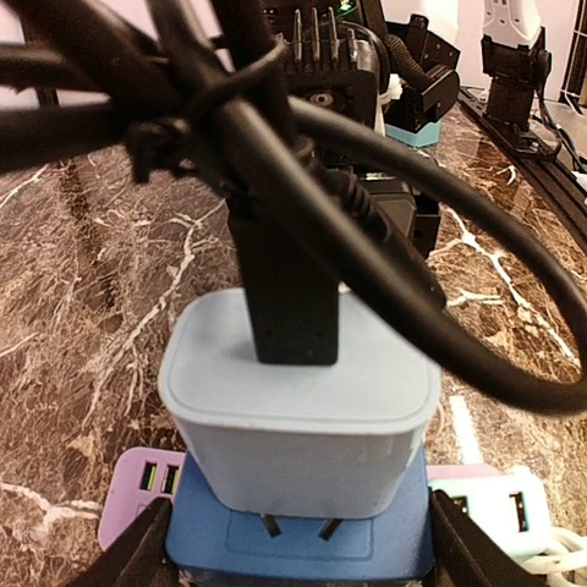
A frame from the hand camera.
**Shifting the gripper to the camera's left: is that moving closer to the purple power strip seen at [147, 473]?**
yes

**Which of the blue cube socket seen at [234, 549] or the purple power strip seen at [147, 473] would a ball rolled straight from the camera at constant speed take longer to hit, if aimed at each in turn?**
the purple power strip

